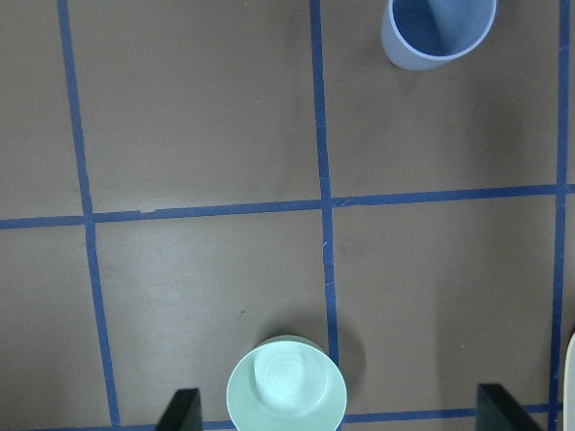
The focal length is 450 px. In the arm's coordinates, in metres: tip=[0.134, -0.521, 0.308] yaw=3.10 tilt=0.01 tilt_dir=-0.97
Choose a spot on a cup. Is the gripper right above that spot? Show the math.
Cup: at (286, 388)
Spot straight below the gripper: (319, 263)
Offset right in the picture ≈ -0.037 m
Offset up in the picture ≈ -0.139 m
Picture right, in the arm's axes = (cos(yaw), sin(yaw)) = (cos(3.10), sin(3.10)) = (-0.999, 0.042)
Picture up, in the arm's axes = (-sin(yaw), cos(yaw)) = (-0.042, -0.999)
Move = offset right · picture right + offset up · picture up = -0.037 · (-0.999, 0.042) + (-0.139) · (-0.042, -0.999) = (0.043, 0.137) m
New position = tip + move = (0.134, -0.521) + (0.043, 0.137) = (0.177, -0.384) m
Distance to move = √(0.043² + 0.137²) = 0.144 m
Lined up (within 0.02 m)? 0.144 ≥ 0.02, so no
